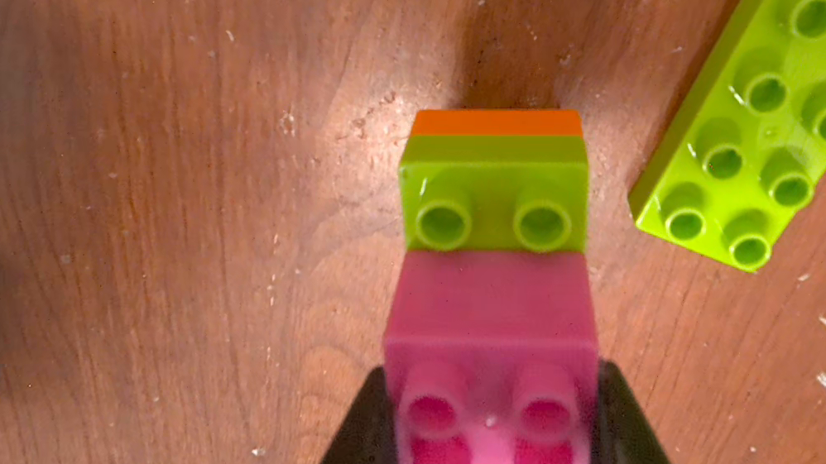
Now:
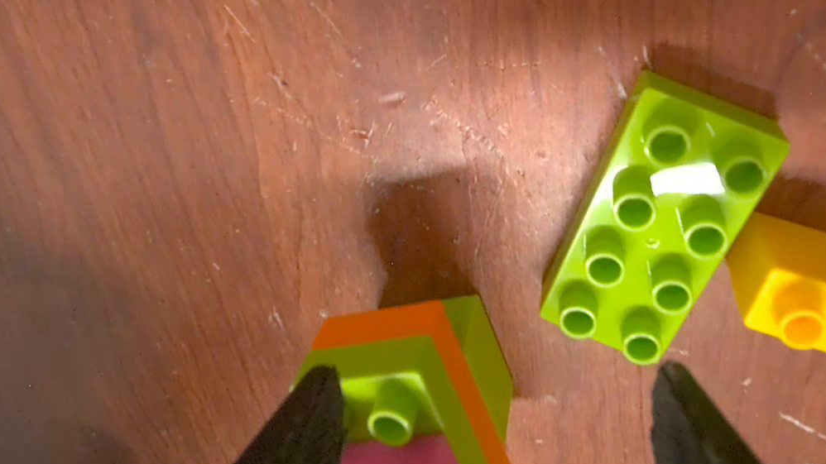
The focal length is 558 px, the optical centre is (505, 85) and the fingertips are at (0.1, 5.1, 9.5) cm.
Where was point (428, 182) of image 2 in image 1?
out of view
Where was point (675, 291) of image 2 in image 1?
[795, 185]
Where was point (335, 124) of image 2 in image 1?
out of view
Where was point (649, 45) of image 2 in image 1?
out of view
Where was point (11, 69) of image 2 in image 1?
out of view
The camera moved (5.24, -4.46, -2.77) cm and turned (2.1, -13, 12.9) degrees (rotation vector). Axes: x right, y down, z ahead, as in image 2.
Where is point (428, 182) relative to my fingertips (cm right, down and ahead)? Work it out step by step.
Match in image 1: out of view, so can't triangulate
Estimated depth ≈ 14.0 cm
Right of the camera = (x - centre x) × depth / focal length = (428 - 505) × 14.0 / 558 = -1.9 cm
Down from the camera = (y - centre y) × depth / focal length = (182 - 85) × 14.0 / 558 = 2.4 cm
From the fingertips = (right, down, depth) - fingertips = (-1.9, 2.4, 14.0) - (0.1, 5.1, 9.5) = (-2.0, -2.7, 4.5) cm
Between the fingers? no
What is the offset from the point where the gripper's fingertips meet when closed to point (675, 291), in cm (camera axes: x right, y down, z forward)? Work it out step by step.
Match in image 1: (795, 185)
Lens distortion: small
Corrected for the turn = (795, 185) rotated by (-2.1, 13, -12.9) degrees = (1004, 130)
Disparity in x = 1004 - 675 = 329 px
Pixels from centre = 1004 - 505 = 499 px
Depth = (focal length × move right - pixels from centre × move ahead) / disparity = (558 × 5.24 - 499 × (-2.77)) / 329 = (2923.92 - (-1382.23)) / 329 = 4306.15 / 329 = 13.1 cm
Right of the camera ≈ 4.0 cm
Down from the camera ≈ 4.5 cm
From the fingertips = (right, down, depth) - fingertips = (4.0, 4.5, 13.1) - (0.1, 5.1, 9.5) = (3.9, -0.6, 3.6) cm
Between the fingers? no
